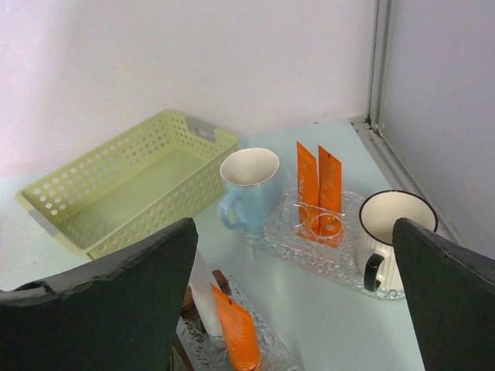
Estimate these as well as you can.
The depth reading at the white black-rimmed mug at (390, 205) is 0.415 meters.
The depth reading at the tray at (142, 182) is 0.621 meters.
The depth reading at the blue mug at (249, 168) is 0.482 meters.
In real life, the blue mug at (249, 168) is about 0.119 meters long.
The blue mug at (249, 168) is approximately 0.076 meters in width.
